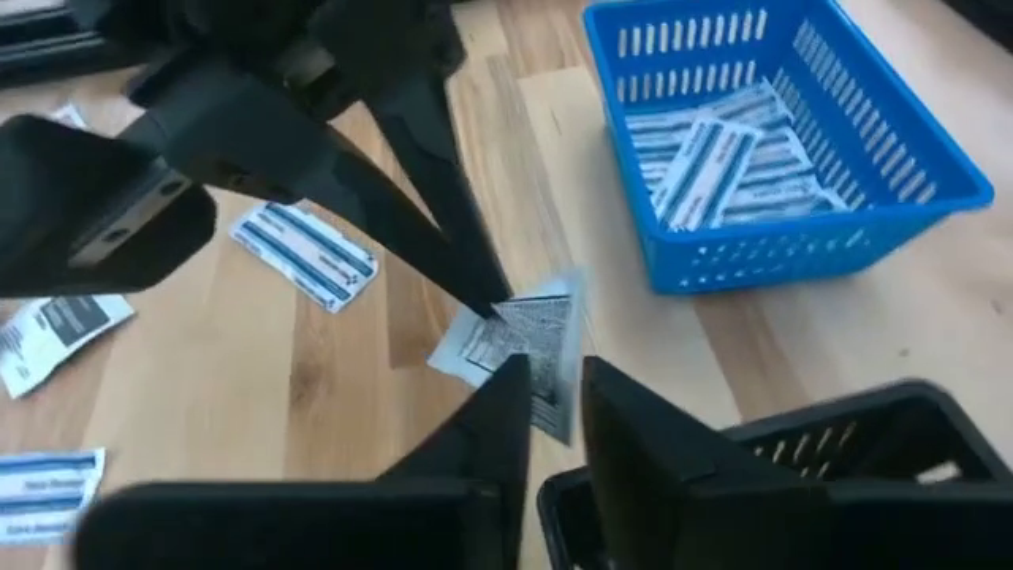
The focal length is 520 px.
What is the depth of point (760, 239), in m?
0.179
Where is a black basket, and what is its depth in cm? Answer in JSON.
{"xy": [895, 433], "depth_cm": 13.9}
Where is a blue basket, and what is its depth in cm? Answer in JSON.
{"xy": [681, 49], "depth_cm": 26.9}
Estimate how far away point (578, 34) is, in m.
0.342
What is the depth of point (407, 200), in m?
0.127
